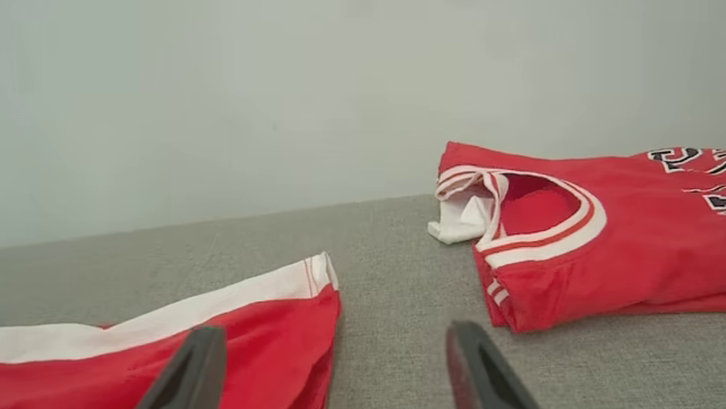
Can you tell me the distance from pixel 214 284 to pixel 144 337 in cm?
7.1

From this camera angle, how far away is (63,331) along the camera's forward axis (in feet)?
0.912

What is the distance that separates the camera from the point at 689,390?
218 millimetres

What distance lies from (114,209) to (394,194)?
298 mm

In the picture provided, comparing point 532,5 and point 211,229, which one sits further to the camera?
point 532,5

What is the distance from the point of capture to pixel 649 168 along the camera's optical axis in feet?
1.108

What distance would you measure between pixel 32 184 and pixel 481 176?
0.484 m

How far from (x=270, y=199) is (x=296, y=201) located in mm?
27

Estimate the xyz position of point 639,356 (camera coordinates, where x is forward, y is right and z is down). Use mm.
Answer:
(237, 120, 66)

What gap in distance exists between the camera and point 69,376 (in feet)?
0.790

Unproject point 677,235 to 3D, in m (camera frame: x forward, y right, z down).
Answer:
(0.268, 0.151, 0.015)

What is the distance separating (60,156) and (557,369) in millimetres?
532

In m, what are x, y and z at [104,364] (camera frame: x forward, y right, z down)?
(0.249, -0.120, 0.074)

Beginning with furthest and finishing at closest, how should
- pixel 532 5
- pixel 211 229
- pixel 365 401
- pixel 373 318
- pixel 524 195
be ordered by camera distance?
pixel 532 5, pixel 211 229, pixel 524 195, pixel 373 318, pixel 365 401

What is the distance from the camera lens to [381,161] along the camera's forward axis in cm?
56.7

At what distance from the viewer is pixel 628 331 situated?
0.819 feet

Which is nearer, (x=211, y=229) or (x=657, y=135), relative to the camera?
(x=211, y=229)

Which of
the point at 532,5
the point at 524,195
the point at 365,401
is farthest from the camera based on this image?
the point at 532,5

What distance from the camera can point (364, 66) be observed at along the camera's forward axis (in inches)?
20.87

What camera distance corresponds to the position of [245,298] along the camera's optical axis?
271 mm

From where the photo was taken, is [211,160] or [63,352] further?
[211,160]

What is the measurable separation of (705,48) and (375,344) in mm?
439

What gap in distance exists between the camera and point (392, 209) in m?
0.410
